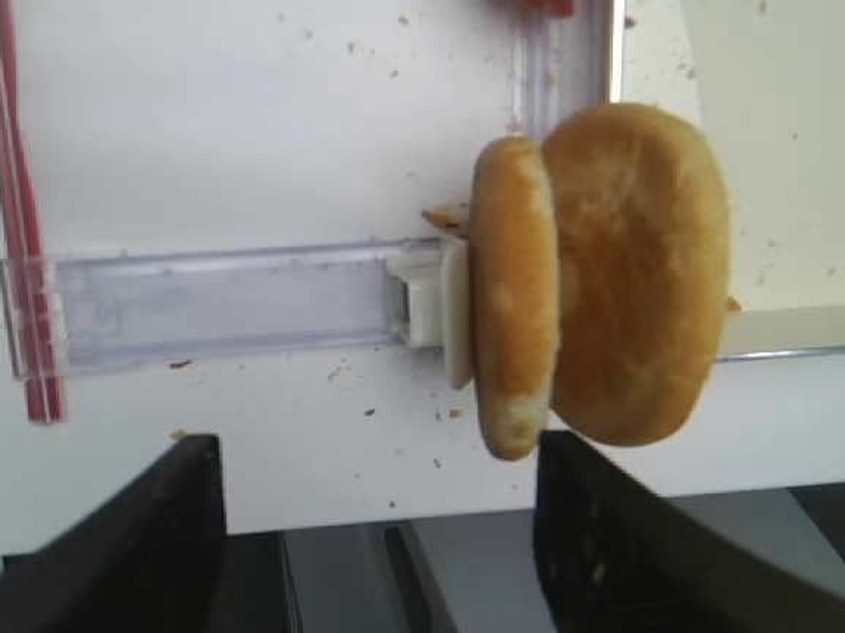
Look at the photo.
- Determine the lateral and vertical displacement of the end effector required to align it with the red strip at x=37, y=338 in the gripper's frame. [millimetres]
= left 111 / down 23
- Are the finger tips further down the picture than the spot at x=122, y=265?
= yes
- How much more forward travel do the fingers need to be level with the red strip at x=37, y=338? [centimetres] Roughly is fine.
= 12
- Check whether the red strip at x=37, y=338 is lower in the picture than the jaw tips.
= no
